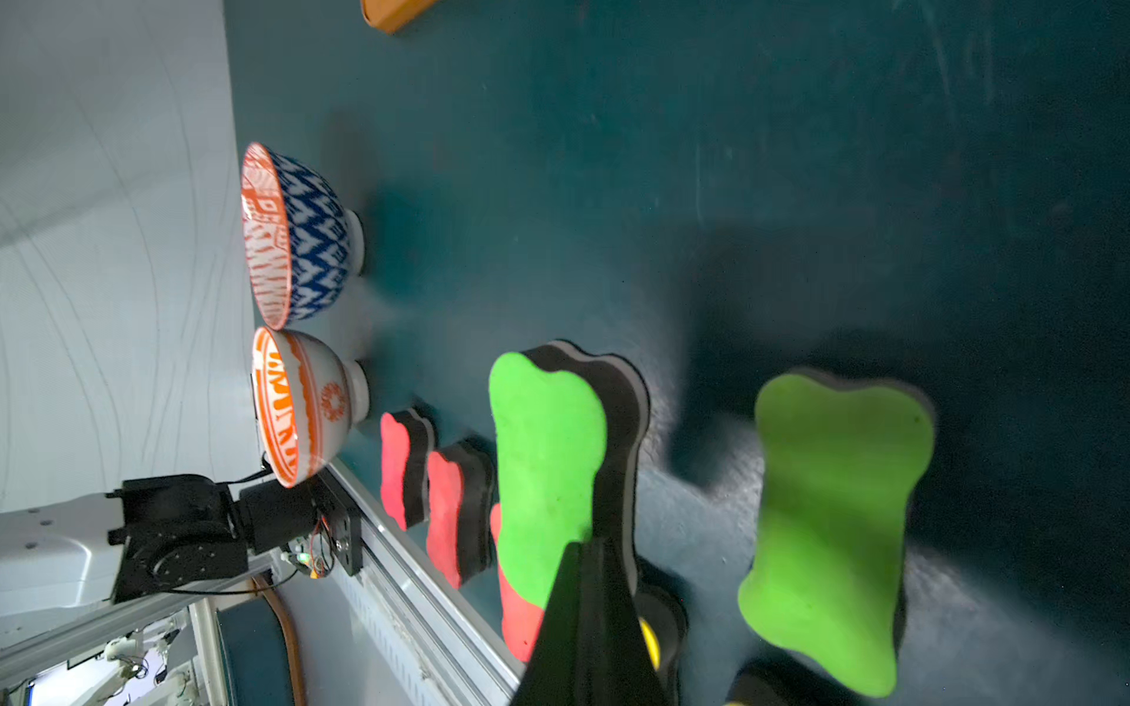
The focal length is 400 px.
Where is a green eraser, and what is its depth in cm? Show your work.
Pixel: (845, 435)
Opposite edges: (813, 659), (850, 382)
Apparent size = sqrt((850 - 813)^2 + (659 - 382)^2) = 279 px
Actual size ≈ 6.8 cm
Distance = focal length * actual size / apparent size = 400 * 6.8 / 279 = 9.7 cm
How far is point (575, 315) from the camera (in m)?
0.17
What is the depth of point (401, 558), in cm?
31.4
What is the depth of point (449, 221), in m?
0.22
